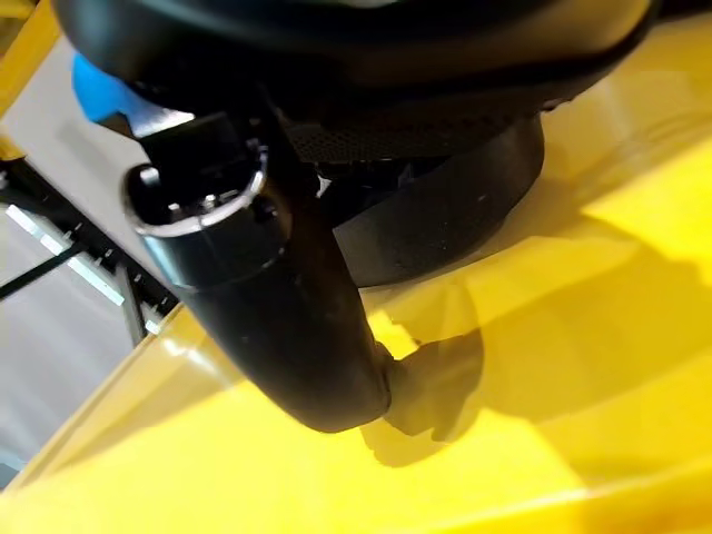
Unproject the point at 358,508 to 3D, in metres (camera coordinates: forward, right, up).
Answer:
(0.085, 0.001, -0.059)

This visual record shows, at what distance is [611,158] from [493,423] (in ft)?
0.377

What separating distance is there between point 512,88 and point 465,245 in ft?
0.279

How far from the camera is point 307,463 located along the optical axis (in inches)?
4.17

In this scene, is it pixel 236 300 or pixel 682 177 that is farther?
pixel 682 177

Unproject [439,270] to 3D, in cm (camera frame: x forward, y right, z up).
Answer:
(13.5, 3.4, 0.3)

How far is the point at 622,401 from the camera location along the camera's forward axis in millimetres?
67

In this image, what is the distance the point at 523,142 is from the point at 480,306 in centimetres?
6.0

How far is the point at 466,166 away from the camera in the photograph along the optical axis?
0.378 feet

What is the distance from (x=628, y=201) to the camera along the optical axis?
0.354 ft

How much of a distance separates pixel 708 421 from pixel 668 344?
1.7 cm

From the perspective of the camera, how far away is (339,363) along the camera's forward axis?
0.078 metres

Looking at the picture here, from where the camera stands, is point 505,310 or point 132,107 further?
point 505,310

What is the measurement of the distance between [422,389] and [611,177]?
10.3cm

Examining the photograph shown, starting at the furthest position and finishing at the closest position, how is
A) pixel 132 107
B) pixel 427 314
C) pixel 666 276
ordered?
pixel 427 314 > pixel 666 276 > pixel 132 107

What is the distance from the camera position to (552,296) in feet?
0.319

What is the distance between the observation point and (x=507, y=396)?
0.270 ft

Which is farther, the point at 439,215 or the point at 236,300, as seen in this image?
the point at 439,215

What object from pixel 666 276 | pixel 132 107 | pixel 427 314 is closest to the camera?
pixel 132 107

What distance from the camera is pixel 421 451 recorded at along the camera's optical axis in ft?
0.277

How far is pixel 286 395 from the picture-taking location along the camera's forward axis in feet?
0.257

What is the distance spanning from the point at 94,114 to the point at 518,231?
13.2cm

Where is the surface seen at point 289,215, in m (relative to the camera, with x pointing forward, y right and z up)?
(0.061, -0.012, 0.011)
